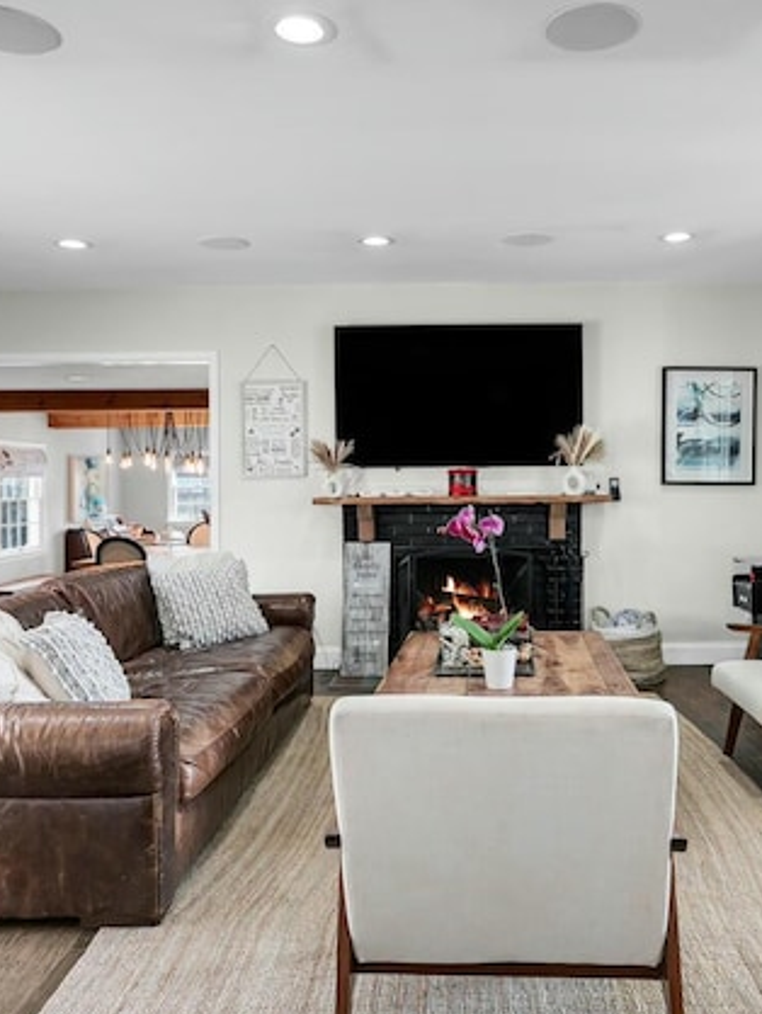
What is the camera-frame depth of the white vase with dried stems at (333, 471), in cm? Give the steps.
Opposite edges: (337, 439), (337, 496)
Real span across the view ≈ 35.8 cm
Apparent span = 496 - 439 = 57 px
Focal length ≈ 910 px
Depth = focal length · real span / apparent span = 910 · 35.8 / 57 = 571.5 cm
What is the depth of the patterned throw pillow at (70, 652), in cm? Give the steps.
Opposite edges: (24, 662), (121, 663)
Real span across the view ≈ 30.5 cm
Apparent span = √((121 - 24)² + (663 - 662)²) = 97 px
Depth = focal length · real span / apparent span = 910 · 30.5 / 97 = 286.1 cm
